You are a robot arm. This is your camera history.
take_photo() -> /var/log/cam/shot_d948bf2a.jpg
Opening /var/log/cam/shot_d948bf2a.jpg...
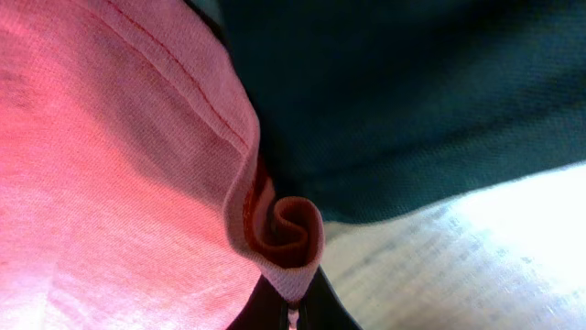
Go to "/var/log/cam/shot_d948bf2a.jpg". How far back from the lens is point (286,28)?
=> 6.2 centimeters
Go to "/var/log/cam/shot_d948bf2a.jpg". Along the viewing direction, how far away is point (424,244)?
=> 8.9 centimeters
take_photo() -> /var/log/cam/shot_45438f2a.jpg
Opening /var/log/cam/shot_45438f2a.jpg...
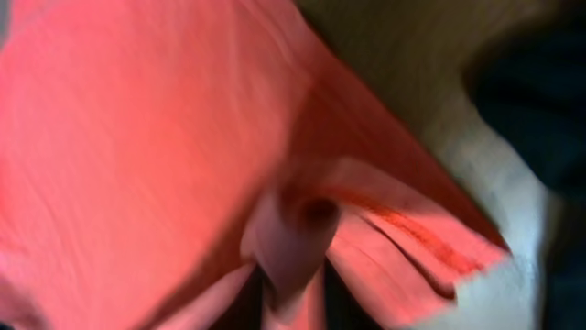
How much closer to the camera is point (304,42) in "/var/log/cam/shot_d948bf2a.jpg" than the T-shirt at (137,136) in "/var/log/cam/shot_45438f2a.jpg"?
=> 15.6 centimeters
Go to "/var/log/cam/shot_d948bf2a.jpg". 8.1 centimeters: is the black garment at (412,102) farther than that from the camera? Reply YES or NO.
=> NO
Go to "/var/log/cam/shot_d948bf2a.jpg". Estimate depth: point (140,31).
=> 7.2 centimeters
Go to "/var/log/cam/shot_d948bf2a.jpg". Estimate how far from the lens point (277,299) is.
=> 6.4 centimeters
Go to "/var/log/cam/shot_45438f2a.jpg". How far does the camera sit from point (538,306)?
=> 12.3 centimeters
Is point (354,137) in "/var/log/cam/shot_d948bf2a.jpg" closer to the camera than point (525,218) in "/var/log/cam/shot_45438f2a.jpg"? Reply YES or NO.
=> YES
